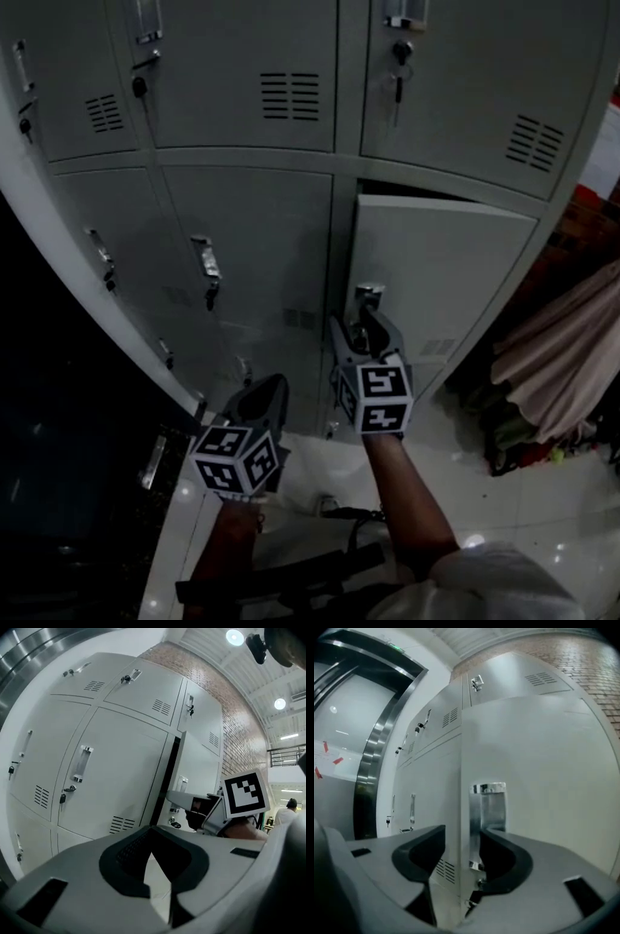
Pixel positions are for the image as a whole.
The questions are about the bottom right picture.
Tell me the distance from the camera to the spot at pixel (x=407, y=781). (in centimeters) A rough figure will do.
35 cm
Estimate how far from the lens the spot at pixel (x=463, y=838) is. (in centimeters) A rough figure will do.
16 cm
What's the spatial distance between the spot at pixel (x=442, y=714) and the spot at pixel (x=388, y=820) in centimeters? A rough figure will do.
62 cm
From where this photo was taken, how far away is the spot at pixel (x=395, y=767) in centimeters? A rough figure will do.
54 cm
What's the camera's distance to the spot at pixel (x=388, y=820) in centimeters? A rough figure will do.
40 cm
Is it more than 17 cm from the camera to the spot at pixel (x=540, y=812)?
nope
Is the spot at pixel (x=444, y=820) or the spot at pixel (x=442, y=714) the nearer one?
the spot at pixel (x=444, y=820)
